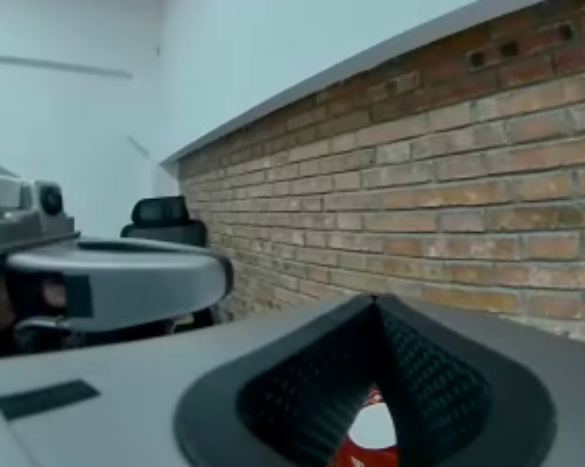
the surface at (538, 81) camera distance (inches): 16
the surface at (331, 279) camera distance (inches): 40
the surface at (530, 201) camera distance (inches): 19
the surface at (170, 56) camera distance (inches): 79
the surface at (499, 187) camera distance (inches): 21
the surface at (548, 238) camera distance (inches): 18
